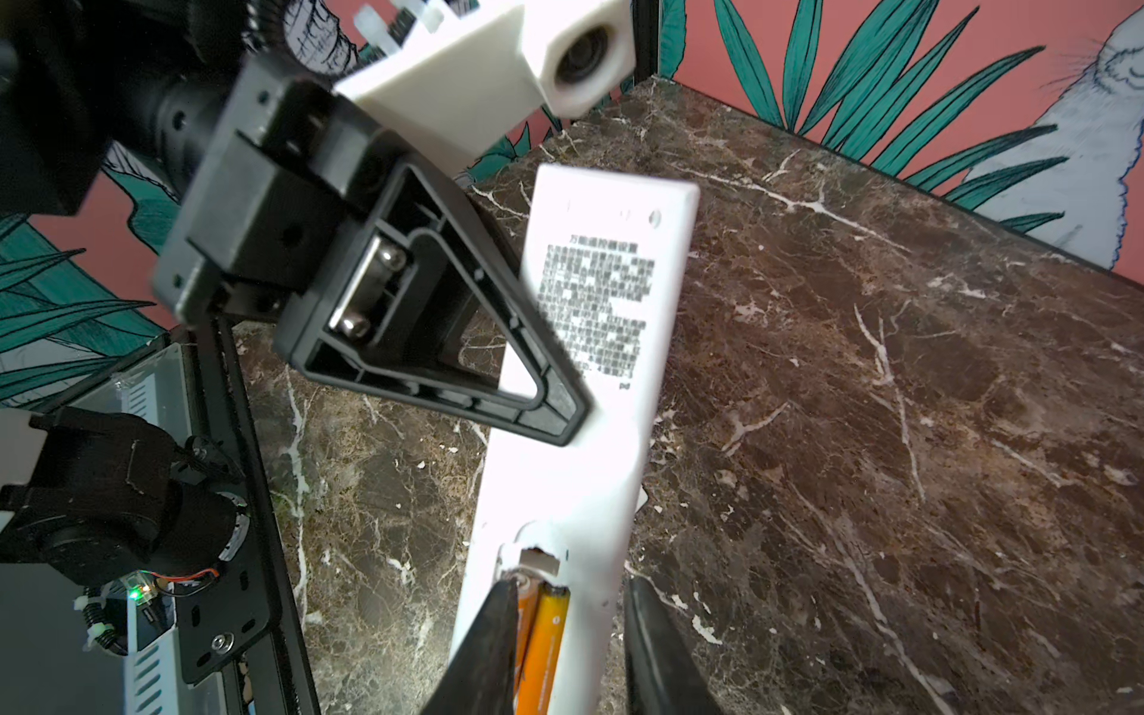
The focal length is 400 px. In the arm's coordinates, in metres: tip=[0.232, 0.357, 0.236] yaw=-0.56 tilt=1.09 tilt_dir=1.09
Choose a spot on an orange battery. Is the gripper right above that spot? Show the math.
Orange battery: pixel (542, 651)
Where the gripper would land: (577, 613)
Gap right in the image ≈ -0.010 m
Gap up in the image ≈ -0.008 m
Image right, in the arm's axes = (cos(yaw), sin(yaw)) = (cos(-0.56), sin(-0.56)) = (0.847, -0.531)
Image up, in the arm's axes = (-sin(yaw), cos(yaw)) = (0.531, 0.847)
Move = gap right · image right + gap up · image up = -0.010 · (0.847, -0.531) + (-0.008) · (0.531, 0.847) = (-0.013, -0.001) m
Target = tip + move = (0.232, 0.357) + (-0.013, -0.001) = (0.219, 0.356) m
Distance to move = √((-0.013)² + (-0.001)²) = 0.013 m
Lined up (within 0.02 m)? 0.013 < 0.02, so yes
